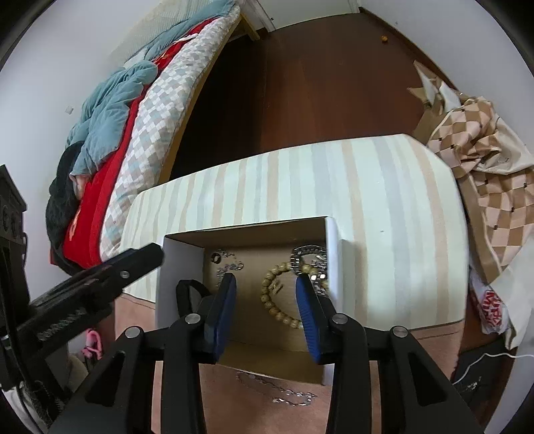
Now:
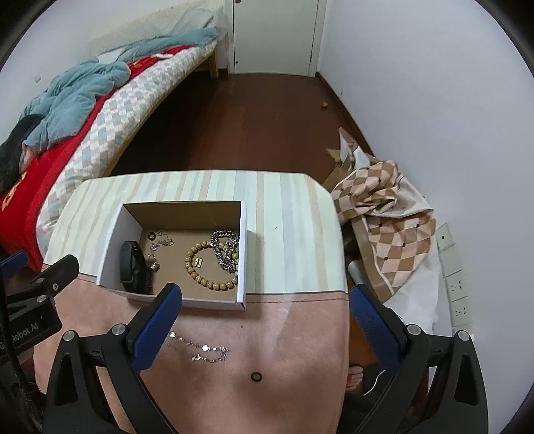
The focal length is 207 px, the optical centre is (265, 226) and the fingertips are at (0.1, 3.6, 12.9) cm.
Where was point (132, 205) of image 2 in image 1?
[182, 234]
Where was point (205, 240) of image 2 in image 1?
[284, 261]
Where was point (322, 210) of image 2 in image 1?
[443, 196]
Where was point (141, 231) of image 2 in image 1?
[202, 254]
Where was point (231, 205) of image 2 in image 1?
[313, 221]
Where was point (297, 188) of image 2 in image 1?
[403, 162]
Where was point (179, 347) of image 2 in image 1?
[260, 389]
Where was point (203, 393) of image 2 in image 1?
[283, 431]
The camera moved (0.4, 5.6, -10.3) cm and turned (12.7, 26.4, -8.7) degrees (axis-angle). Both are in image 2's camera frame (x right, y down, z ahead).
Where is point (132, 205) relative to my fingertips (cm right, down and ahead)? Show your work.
Same point in image 1: (182, 234)
Lens distortion: too large to triangulate
Estimated depth ~ 24.1 cm
Right of the camera ~ -18.3 cm
Down from the camera ~ -3.0 cm
From the fingertips = (right, down, depth) - fingertips = (-18.3, -3.0, 24.1) - (0.1, 3.6, 12.9) = (-18.4, -6.6, 11.2) cm
Between the fingers? no
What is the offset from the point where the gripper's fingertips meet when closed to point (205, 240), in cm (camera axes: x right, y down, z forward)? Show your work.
Same point in image 1: (284, 261)
Lens distortion: small
Without the rotation = (284, 261) rotated by (-12.7, -26.4, 8.7) degrees = (172, 311)
Parallax in y = 311 - 240 = 71 px
Pixels from centre = 311 - 226 = 85 px
Depth = (focal length * move down - pixels from centre * move ahead) / parallax = (207 * 5.6 - 85 * (-10.3)) / 71 = (1159.2 - (-875.5)) / 71 = 2034.7 / 71 = 28.7 cm
Right of the camera ~ -8.6 cm
Down from the camera ~ 2.0 cm
From the fingertips = (right, down, depth) - fingertips = (-8.6, 2.0, 28.7) - (0.1, 3.6, 12.9) = (-8.7, -1.6, 15.8) cm
Between the fingers? no
